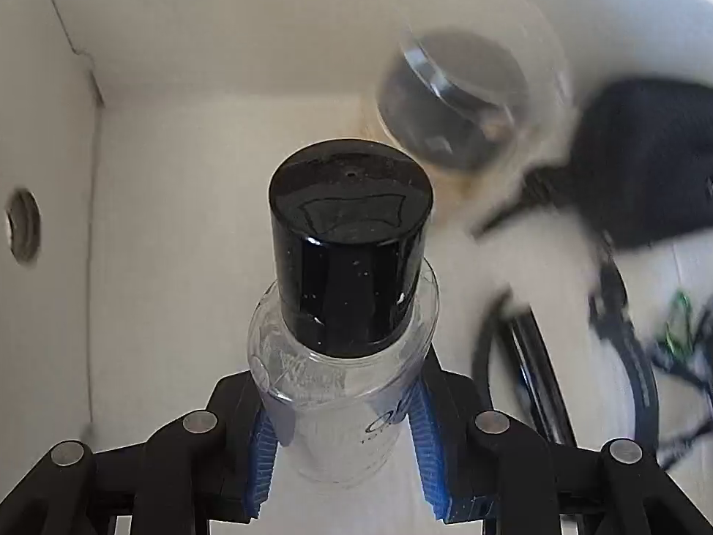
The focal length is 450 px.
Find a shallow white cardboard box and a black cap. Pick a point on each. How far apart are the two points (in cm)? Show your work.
Shallow white cardboard box: pixel (132, 56), depth ~ 16.3 cm
Black cap: pixel (351, 205), depth ~ 6.6 cm
Offset in the image plane ~ 11.0 cm
Depth offset = 16.3 - 6.6 = 9.7 cm
Straight-line distance = sqrt(offset in the image plane**2 + depth offset**2) = sqrt(11.0**2 + 9.7**2) = 14.7 cm
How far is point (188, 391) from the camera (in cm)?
14.9
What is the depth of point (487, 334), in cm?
17.3
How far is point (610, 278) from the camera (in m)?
0.18
